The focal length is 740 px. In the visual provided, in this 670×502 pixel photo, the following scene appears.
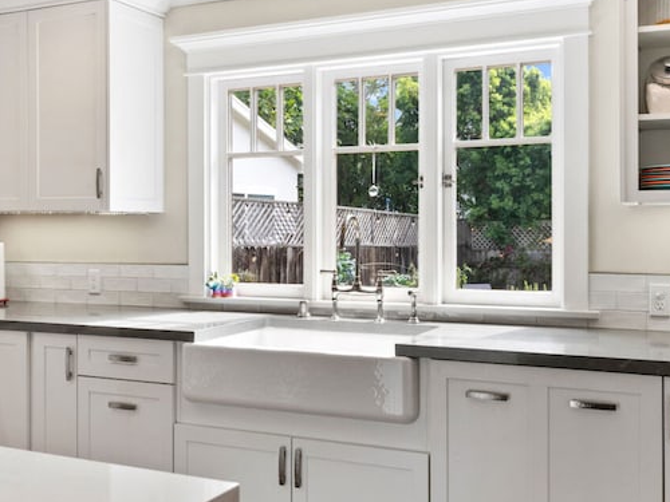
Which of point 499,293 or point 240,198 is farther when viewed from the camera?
point 240,198

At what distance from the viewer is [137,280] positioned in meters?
3.72

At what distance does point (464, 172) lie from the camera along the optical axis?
3080mm

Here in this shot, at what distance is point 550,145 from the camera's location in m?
2.94

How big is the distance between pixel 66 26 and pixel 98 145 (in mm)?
589

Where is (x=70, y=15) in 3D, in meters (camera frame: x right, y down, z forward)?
(-1.21, -1.08, 3.43)

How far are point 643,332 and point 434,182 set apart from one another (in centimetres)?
101

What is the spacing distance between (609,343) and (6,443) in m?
2.47

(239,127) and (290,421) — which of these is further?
(239,127)

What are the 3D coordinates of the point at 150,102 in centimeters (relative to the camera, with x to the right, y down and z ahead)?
(-88, -71, 357)

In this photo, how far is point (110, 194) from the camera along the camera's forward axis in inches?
132

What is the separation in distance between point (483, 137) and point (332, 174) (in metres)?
0.71

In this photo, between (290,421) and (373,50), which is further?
(373,50)

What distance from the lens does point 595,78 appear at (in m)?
2.80

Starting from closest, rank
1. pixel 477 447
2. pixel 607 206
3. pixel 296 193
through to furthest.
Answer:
1. pixel 477 447
2. pixel 607 206
3. pixel 296 193

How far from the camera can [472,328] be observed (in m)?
2.80

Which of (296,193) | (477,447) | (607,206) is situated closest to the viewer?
(477,447)

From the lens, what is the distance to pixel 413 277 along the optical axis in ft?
10.5

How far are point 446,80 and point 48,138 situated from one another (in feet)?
6.10

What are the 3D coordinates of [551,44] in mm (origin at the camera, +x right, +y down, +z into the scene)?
(857, -817, 2892)

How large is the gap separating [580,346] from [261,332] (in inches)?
53.9

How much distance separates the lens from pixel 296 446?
2.57 meters

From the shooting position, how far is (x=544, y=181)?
2937 mm
